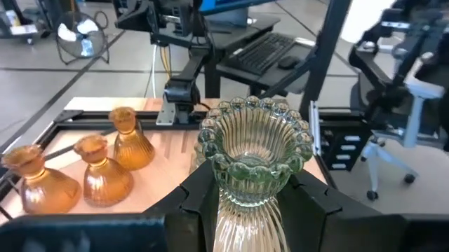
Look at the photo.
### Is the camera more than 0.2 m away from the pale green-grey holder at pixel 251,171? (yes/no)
no

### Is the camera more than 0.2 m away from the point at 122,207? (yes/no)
yes

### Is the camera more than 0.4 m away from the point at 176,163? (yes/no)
yes

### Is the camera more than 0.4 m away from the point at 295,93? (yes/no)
yes

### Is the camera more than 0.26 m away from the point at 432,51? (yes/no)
yes

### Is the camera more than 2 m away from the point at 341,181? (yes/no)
no

